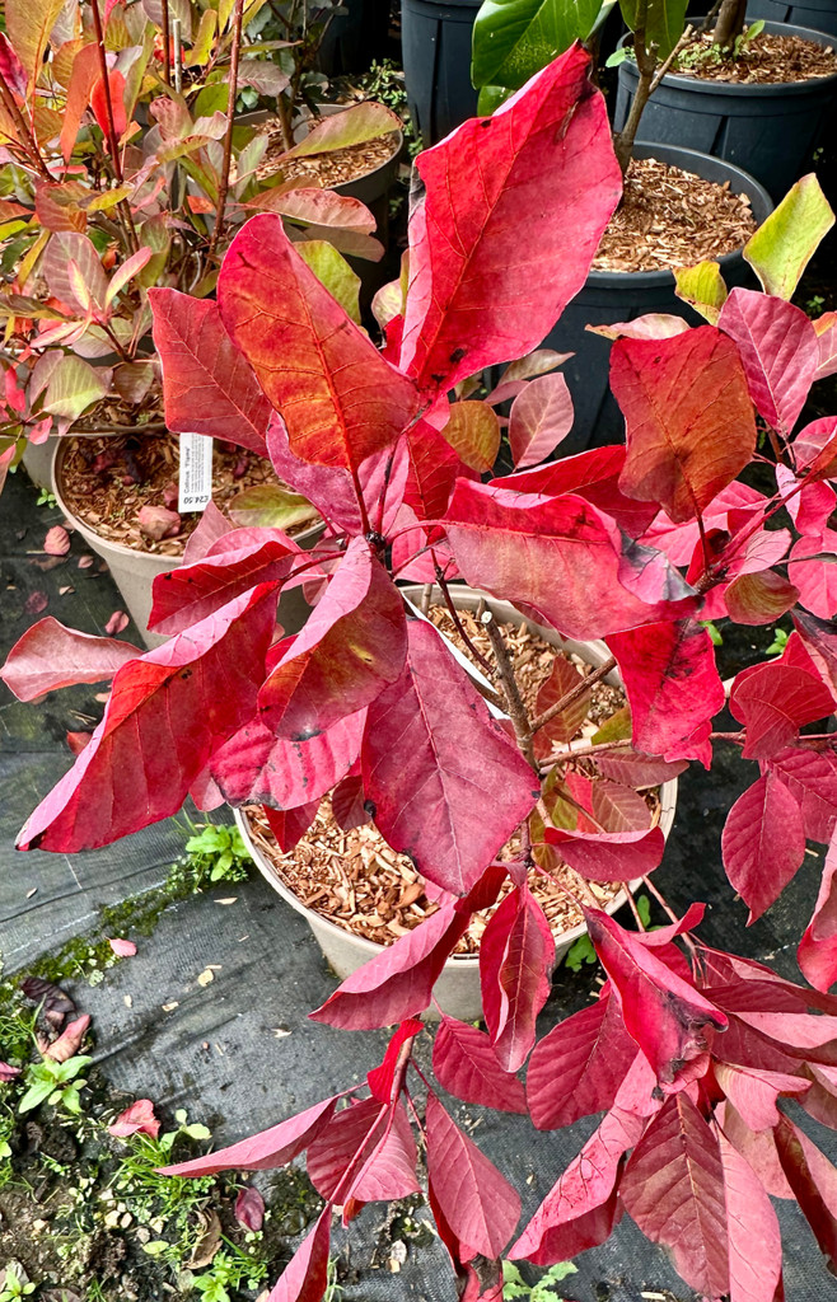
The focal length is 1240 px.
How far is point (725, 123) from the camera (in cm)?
153.6
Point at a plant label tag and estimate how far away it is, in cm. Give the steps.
Position in the image: (193, 472)
Endpoints: (192, 509), (197, 434)
Size in pixels = sqrt((197 - 192)^2 + (509 - 434)^2) = 75 px
Actual size: about 5.9 cm
Distance from the camera = focal length * actual size / size in pixels = 1240 * 5.9 / 75 = 97.5 cm
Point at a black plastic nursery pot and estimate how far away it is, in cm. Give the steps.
Position in the image: (634, 304)
Endpoints: (561, 449), (725, 163)
Size in pixels = sqrt((725 - 561)^2 + (449 - 163)^2) = 330 px
Actual size: about 34.6 cm
Distance from the camera = focal length * actual size / size in pixels = 1240 * 34.6 / 330 = 130.0 cm
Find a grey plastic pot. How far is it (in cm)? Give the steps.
Position in the image: (458, 968)
Endpoints: (341, 979), (571, 640)
Size in pixels = sqrt((571 - 341)^2 + (979 - 640)^2) = 410 px
Actual size: about 30.0 cm
Distance from the camera = focal length * actual size / size in pixels = 1240 * 30.0 / 410 = 90.7 cm
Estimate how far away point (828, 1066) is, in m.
0.61
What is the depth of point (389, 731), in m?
0.52
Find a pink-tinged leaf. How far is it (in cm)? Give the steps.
Position in the image: (485, 235)
Endpoints: (430, 387), (587, 54)
Size in pixels = sqrt((587 - 430)^2 + (387 - 54)^2) = 368 px
Actual size: about 14.2 cm
Distance from the camera = focal length * actual size / size in pixels = 1240 * 14.2 / 368 = 47.8 cm
